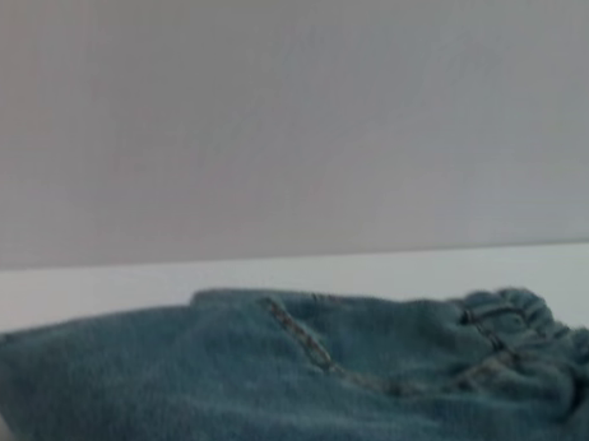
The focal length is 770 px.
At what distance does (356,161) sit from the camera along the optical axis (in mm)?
479

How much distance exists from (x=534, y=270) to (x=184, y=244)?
27.4 cm

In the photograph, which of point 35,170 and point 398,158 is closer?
point 35,170

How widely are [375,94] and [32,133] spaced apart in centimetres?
20.2

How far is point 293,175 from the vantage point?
1.498ft

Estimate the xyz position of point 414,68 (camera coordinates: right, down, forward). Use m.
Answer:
(0.072, -0.091, 0.475)

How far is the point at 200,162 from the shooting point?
41.9cm

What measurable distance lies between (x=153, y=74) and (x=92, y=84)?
0.031 meters

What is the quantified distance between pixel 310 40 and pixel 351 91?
0.044m

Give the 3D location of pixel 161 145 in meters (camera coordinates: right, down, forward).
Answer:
(-0.069, -0.039, 0.401)

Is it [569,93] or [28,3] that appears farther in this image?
[569,93]

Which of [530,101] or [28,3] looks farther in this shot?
[530,101]

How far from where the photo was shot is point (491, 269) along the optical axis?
0.552 m

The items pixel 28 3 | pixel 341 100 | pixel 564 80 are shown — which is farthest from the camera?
pixel 564 80

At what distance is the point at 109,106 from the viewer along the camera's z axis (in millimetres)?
377

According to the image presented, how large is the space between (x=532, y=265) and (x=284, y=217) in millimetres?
218

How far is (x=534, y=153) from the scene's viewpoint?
0.572m

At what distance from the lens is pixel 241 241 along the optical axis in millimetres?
457

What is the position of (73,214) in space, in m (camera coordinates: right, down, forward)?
(-0.112, -0.003, 0.390)

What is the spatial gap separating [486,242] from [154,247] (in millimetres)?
270

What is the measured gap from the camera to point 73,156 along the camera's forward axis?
377 millimetres

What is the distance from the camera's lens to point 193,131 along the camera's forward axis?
0.408 meters

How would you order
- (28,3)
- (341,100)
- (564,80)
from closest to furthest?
(28,3), (341,100), (564,80)
